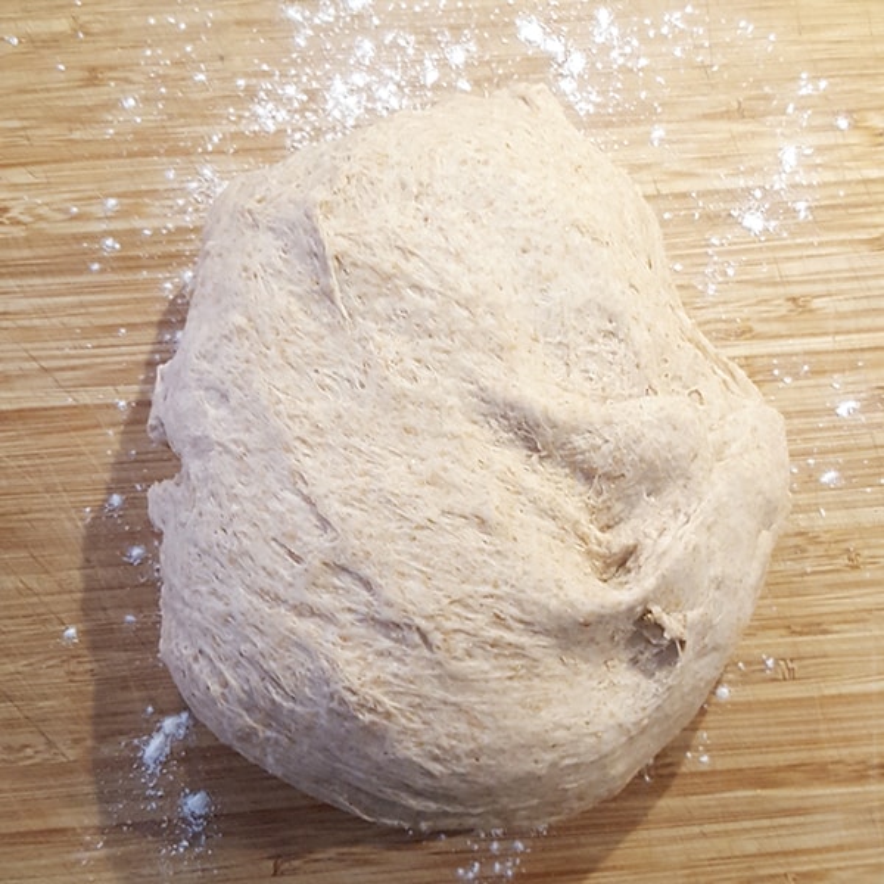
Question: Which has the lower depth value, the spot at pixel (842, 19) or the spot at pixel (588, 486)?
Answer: the spot at pixel (588, 486)

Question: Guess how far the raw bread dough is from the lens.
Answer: approx. 43.2 centimeters

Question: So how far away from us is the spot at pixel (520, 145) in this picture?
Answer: approx. 46.7 centimeters

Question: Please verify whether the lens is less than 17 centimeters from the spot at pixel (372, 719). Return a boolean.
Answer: false

